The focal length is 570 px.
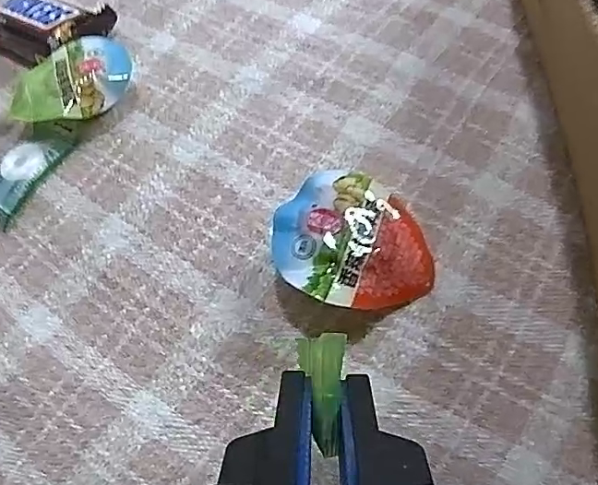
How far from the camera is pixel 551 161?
0.177 meters

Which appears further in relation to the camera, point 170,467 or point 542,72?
point 542,72

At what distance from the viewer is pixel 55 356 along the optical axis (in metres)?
0.157

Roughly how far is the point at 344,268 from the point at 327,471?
53 mm

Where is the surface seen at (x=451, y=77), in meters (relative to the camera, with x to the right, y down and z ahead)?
(0.056, -0.061, 0.197)

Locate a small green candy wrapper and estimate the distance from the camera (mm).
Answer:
(323, 368), 126 mm

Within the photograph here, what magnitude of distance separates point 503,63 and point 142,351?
6.46 inches

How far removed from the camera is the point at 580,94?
0.148 m

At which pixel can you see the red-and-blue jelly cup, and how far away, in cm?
[350, 243], 14.9 cm

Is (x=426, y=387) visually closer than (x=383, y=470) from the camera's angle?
No

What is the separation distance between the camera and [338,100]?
0.641ft

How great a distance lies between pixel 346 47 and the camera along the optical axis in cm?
20.8

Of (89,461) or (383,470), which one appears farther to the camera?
(89,461)

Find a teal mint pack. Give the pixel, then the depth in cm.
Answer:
(23, 175), 18.5 cm

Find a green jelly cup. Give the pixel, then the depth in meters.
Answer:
(74,82), 0.188 meters

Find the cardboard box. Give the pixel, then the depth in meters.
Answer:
(588,177), 0.152 meters

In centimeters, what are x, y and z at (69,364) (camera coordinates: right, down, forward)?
(-6.8, 3.6, 15.6)

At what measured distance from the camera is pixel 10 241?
17.8cm

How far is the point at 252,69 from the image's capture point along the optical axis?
20.5cm

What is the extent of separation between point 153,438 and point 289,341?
4.6 cm

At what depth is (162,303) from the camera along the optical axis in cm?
16.4

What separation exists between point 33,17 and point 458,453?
228 millimetres
